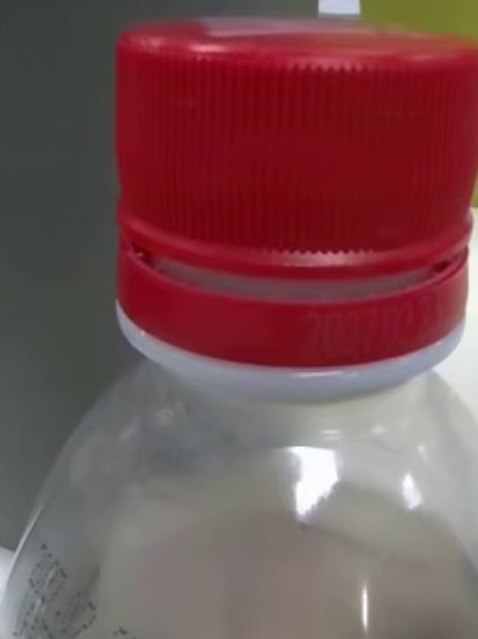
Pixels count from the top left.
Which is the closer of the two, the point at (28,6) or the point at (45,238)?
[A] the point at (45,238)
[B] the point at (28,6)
[B]
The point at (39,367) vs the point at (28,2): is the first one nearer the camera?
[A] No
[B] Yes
[A]
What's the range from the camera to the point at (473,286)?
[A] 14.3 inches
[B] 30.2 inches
[A]
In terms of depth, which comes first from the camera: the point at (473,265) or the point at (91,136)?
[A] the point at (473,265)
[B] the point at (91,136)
[B]
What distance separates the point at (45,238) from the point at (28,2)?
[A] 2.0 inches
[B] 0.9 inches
[A]
